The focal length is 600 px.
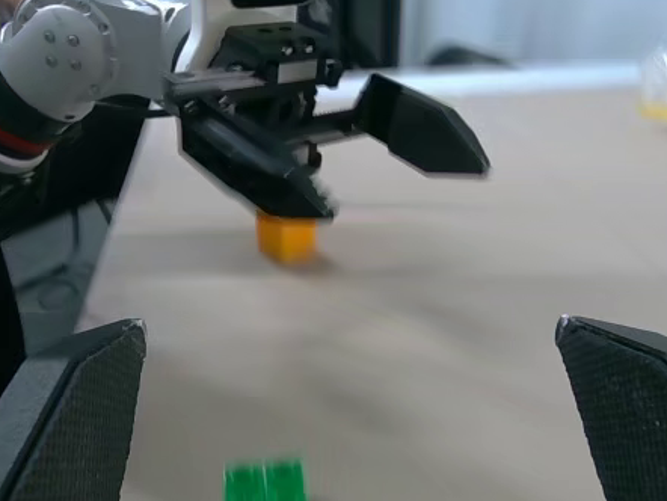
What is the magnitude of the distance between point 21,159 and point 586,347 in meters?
0.32

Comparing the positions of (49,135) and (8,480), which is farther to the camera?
(49,135)

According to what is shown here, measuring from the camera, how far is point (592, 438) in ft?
0.31

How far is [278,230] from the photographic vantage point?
1.298 feet

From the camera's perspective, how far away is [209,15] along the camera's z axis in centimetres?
25.3

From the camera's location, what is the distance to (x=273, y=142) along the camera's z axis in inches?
9.21

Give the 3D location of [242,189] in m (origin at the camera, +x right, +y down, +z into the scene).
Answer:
(-0.037, -0.024, 0.240)

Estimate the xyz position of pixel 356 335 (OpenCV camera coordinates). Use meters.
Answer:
(0.013, 0.049, 0.340)

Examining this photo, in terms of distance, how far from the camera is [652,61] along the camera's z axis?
687mm

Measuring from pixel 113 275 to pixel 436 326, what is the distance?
21.6 cm

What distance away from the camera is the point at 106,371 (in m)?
0.08

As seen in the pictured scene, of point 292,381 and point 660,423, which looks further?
point 292,381

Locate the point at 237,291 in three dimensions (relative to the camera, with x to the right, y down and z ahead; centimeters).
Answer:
(-6.1, 2.7, 37.9)

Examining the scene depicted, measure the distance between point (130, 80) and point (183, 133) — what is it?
2.41 inches

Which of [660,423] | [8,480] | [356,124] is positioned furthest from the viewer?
[356,124]

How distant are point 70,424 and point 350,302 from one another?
0.30 metres

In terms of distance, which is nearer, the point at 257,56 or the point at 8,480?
the point at 8,480

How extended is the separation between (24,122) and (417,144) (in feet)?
0.67

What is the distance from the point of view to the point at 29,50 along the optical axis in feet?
0.93

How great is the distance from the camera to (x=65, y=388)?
0.226ft

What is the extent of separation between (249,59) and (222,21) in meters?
0.02

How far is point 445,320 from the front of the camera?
1.151 ft

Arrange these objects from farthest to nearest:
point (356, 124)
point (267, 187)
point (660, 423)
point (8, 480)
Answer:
1. point (356, 124)
2. point (267, 187)
3. point (660, 423)
4. point (8, 480)
